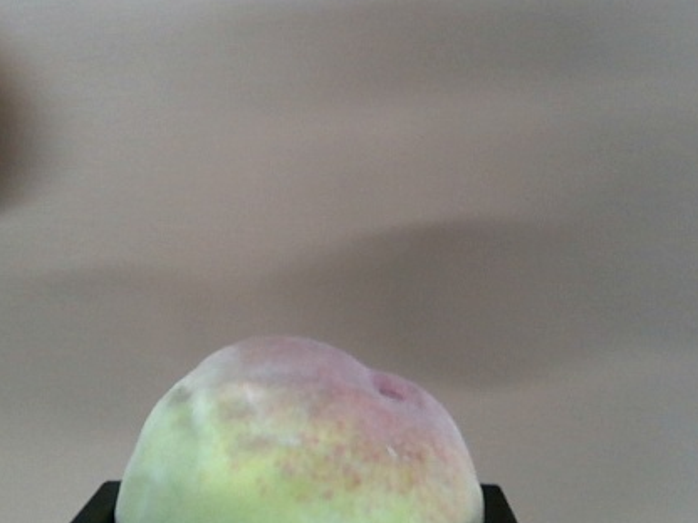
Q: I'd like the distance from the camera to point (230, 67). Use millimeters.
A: 219 mm
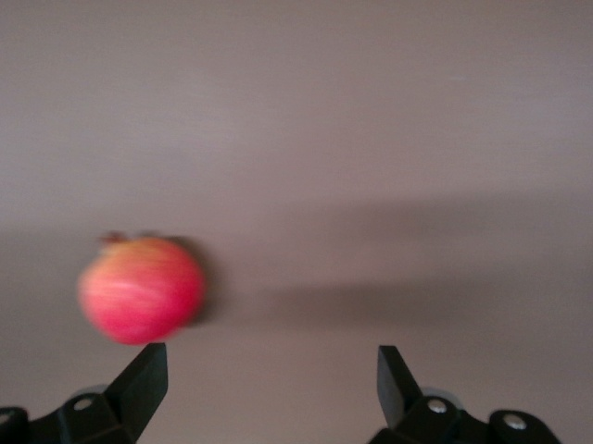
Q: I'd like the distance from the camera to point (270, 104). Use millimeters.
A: 282 mm
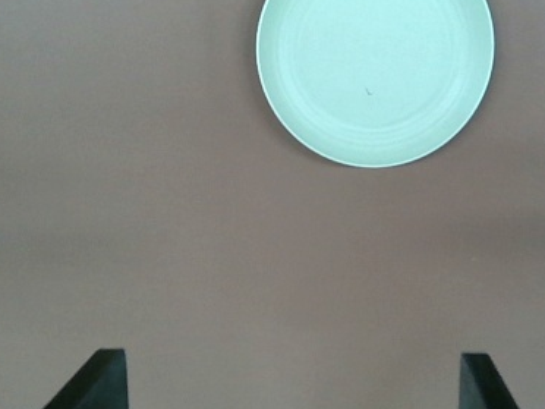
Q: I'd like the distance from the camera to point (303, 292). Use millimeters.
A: 633 mm
